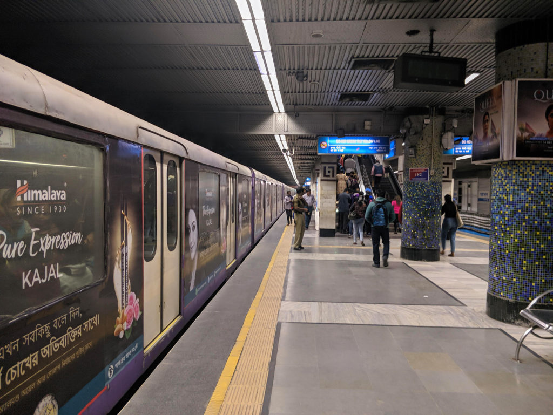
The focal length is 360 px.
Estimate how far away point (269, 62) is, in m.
6.44
